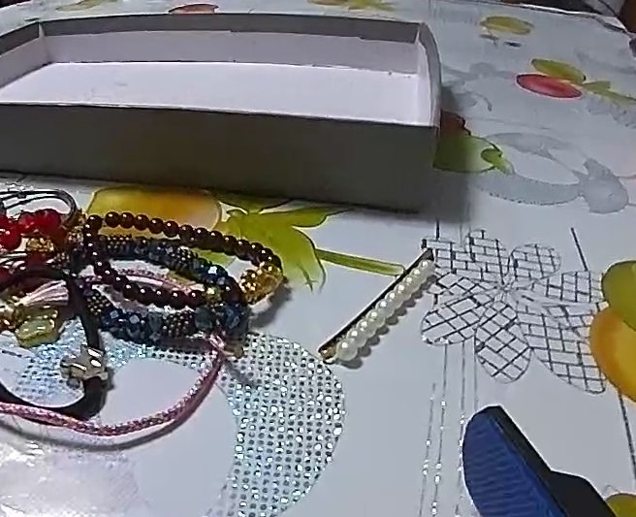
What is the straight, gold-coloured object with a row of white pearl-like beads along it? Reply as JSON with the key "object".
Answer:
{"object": "hair clip"}
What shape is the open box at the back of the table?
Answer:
The open box is rectangular.
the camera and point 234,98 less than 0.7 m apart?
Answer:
Yes.
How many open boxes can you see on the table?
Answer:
There is one open box on the table.
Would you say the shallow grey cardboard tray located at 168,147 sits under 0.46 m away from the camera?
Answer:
Yes.
